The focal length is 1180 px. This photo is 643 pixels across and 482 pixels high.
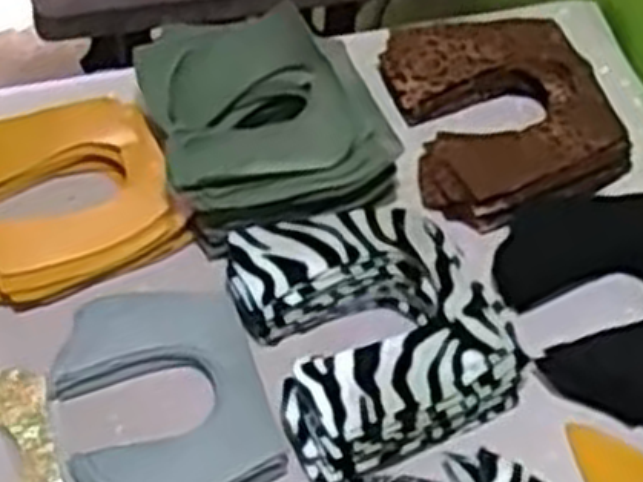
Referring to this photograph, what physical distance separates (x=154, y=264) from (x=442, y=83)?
0.810 feet

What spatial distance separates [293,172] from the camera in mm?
744

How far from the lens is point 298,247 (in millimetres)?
719

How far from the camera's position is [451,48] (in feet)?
2.81

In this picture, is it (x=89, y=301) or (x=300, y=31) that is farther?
(x=300, y=31)

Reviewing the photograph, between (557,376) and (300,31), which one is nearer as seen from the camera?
(557,376)

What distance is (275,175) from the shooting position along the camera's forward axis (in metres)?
0.74

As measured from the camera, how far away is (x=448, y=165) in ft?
2.70

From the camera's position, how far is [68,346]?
698mm

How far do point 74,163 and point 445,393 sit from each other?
0.31 m

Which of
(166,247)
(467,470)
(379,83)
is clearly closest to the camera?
(467,470)

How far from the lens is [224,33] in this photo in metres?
0.81

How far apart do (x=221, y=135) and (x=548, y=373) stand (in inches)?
9.82

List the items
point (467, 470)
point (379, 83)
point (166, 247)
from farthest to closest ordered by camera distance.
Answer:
point (379, 83) → point (166, 247) → point (467, 470)

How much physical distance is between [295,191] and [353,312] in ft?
0.27

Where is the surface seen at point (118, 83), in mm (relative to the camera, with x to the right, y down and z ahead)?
(-145, -113, 844)

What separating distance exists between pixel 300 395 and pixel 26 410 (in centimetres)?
16.0

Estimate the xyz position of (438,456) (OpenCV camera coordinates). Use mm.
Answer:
(64, 120, 672)

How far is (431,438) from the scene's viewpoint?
0.67 metres

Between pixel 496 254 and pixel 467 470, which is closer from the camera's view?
pixel 467 470

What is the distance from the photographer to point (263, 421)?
2.180ft

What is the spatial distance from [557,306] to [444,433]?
0.13 m

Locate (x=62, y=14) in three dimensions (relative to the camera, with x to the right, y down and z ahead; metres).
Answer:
(-0.209, -0.183, 0.946)
